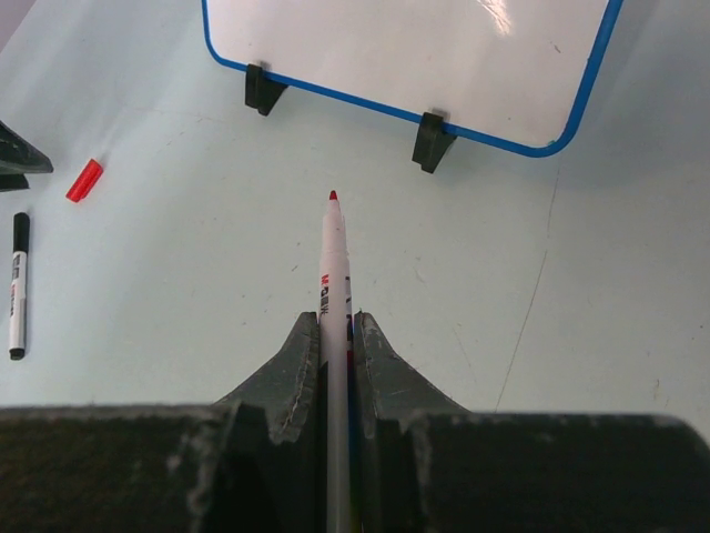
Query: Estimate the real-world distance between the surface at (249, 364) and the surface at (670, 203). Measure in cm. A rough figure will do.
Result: 26 centimeters
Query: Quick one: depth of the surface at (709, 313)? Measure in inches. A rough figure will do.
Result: 9 inches
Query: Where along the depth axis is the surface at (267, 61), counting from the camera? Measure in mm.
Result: 357 millimeters
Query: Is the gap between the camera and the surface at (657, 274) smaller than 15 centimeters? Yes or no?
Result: no
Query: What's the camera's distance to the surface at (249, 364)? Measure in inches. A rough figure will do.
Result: 12 inches
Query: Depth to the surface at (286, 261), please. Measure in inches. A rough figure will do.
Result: 13 inches
